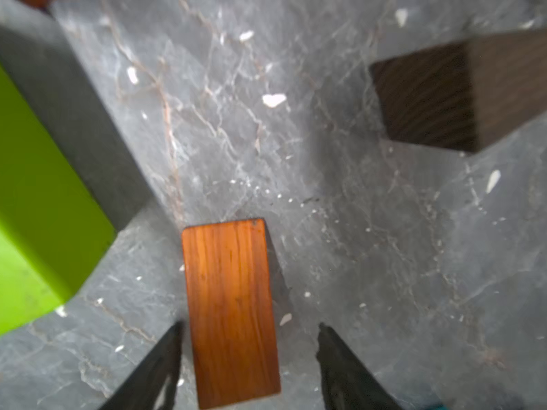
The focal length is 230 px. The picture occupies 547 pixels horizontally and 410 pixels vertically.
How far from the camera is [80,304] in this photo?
7.5 centimetres

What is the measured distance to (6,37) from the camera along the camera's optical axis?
0.159 feet

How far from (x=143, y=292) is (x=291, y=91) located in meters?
0.08

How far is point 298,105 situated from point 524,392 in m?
0.27

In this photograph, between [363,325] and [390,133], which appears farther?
[363,325]

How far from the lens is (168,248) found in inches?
3.03

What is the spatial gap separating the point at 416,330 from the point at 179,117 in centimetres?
14.9

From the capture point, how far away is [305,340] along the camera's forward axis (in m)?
0.11

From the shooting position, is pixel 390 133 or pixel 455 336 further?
pixel 455 336

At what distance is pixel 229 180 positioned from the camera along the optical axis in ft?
0.25

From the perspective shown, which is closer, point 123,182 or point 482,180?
point 123,182

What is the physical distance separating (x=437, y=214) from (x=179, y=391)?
135 millimetres

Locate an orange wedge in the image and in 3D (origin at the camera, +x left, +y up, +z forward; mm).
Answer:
[231, 305], at (15, -32, 78)

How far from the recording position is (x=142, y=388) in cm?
6.1

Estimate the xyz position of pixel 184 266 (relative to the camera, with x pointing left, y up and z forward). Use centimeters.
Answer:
(3.0, -1.9, 7.4)

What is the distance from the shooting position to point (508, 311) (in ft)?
0.47

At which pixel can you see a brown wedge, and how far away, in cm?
(470, 92), 5.4 cm

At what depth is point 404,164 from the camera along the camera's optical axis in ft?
0.30

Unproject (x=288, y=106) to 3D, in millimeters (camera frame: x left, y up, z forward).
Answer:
(-4, 29, 72)
